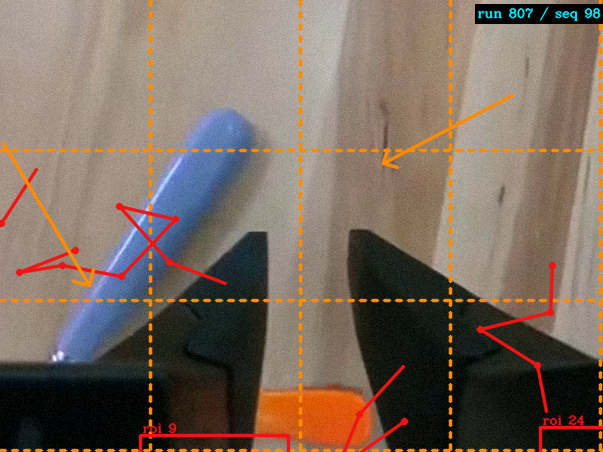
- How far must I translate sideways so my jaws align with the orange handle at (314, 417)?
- 0.4 centimeters to the right
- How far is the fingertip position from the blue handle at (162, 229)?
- Around 6.2 centimeters
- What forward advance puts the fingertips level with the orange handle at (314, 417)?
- Around 2.1 centimeters
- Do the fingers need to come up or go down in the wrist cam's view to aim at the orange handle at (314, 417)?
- Down
